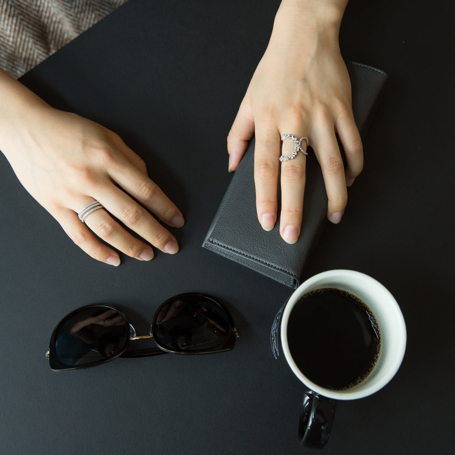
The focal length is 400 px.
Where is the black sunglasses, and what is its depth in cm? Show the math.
Location: (117, 333)
Opposite edges: (50, 344), (233, 322)
Apparent span = sqrt((233 - 50)^2 + (344 - 322)^2) = 184 px
Actual span: about 14.6 cm
Depth = focal length * actual span / apparent span = 400 * 14.6 / 184 = 31.7 cm
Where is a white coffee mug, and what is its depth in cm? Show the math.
Location: (378, 375)
Opposite edges: (307, 446), (370, 276)
Apparent span = sqrt((370 - 307)^2 + (446 - 276)^2) = 181 px
Actual span: about 11.8 cm
Depth = focal length * actual span / apparent span = 400 * 11.8 / 181 = 26.1 cm
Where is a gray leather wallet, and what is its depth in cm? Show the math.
Location: (242, 210)
Opposite edges: (239, 261), (382, 72)
Apparent span = sqrt((382 - 239)^2 + (261 - 72)^2) = 237 px
Actual span: about 18.1 cm
Depth = focal length * actual span / apparent span = 400 * 18.1 / 237 = 30.5 cm
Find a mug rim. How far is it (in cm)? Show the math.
Location: (354, 390)
Opposite edges: (306, 280), (377, 390)
Apparent span = sqrt((377 - 306)^2 + (390 - 280)^2) = 131 px
Actual span: about 8.3 cm
Depth = focal length * actual span / apparent span = 400 * 8.3 / 131 = 25.3 cm
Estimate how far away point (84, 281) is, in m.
0.326
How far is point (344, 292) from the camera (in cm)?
29.0
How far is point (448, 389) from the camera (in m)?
0.298
